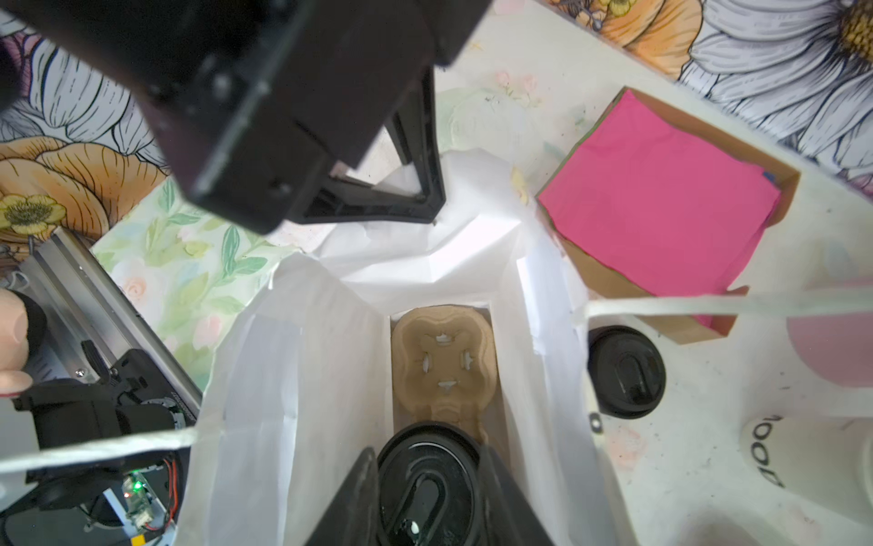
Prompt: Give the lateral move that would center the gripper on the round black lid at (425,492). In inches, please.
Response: Left 0.1 in

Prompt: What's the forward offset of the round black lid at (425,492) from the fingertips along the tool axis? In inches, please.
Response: Around 2.4 in

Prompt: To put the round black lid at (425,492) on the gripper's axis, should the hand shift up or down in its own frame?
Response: Down

